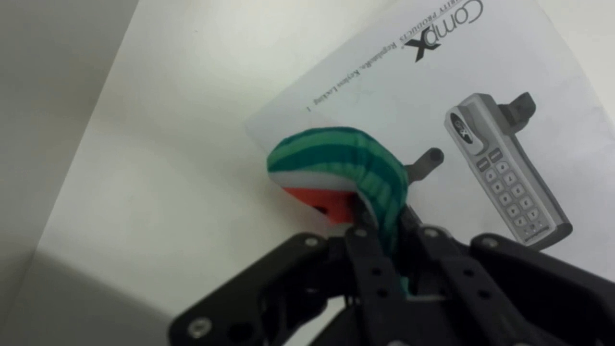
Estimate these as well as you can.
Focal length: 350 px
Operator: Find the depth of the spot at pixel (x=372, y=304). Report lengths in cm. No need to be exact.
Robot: 8 cm
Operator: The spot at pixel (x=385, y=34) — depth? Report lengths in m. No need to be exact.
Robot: 0.18 m
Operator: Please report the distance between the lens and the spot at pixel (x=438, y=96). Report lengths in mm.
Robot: 182 mm
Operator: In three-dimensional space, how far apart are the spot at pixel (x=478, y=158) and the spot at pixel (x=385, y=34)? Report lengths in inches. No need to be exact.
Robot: 3 in
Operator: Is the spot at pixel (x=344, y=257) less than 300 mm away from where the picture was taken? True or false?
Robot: True
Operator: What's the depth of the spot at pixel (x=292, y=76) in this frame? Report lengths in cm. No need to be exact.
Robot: 18 cm
